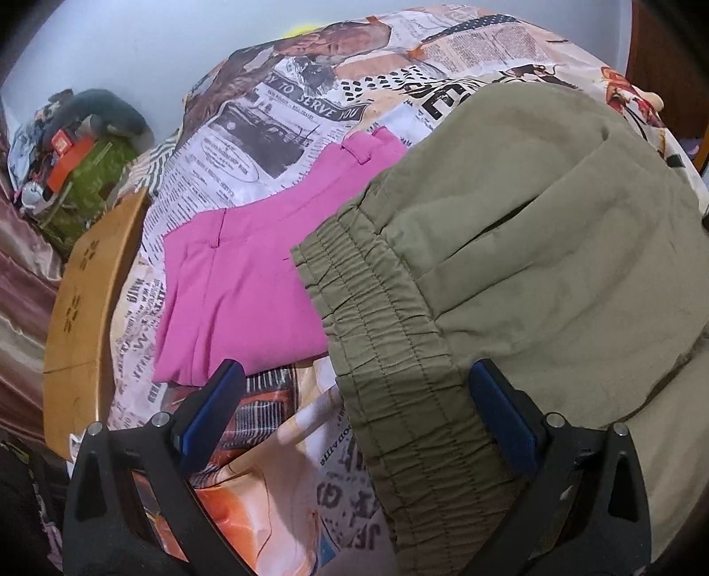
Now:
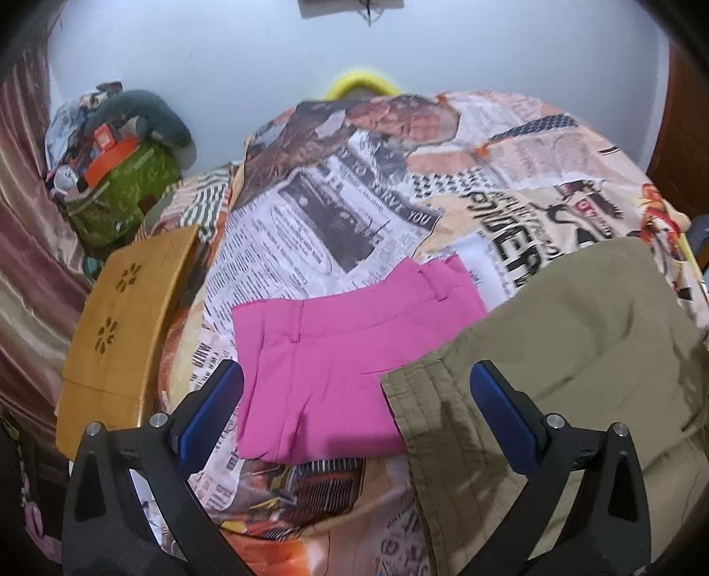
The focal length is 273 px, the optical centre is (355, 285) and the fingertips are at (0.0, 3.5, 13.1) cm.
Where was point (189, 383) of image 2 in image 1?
[124, 320]
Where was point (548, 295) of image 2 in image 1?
[481, 117]
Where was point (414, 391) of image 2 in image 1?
[329, 252]
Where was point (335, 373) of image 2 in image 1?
[251, 266]
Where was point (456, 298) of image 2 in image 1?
[380, 156]
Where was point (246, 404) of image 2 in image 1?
[164, 324]
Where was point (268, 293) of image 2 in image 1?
[196, 213]
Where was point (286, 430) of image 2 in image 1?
[199, 340]
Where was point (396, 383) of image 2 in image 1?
[306, 249]
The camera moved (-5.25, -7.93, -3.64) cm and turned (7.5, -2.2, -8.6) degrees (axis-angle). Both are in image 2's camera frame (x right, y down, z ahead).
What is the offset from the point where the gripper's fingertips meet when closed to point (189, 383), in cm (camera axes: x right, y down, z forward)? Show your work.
Match in image 1: (124, 320)
Lens distortion: too large to triangulate
Depth by eye ≈ 24.4 cm
Right of the camera ≈ -18.2 cm
Down from the camera ≈ 10.7 cm
From the fingertips = (right, down, depth) - fingertips = (-18.2, 10.7, 24.4) - (0.0, 3.5, 13.1) = (-18.2, 7.2, 11.3) cm
Between the fingers? no
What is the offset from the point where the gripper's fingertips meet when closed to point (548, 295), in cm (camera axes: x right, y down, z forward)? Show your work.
Match in image 1: (481, 117)
Lens distortion: too large to triangulate
Depth by eye ≈ 17.2 cm
Right of the camera ≈ 14.9 cm
Down from the camera ≈ 0.8 cm
From the fingertips = (right, down, depth) - fingertips = (14.9, 0.8, 17.2) - (0.0, 3.5, 13.1) = (14.9, -2.7, 4.1) cm
Between the fingers? no
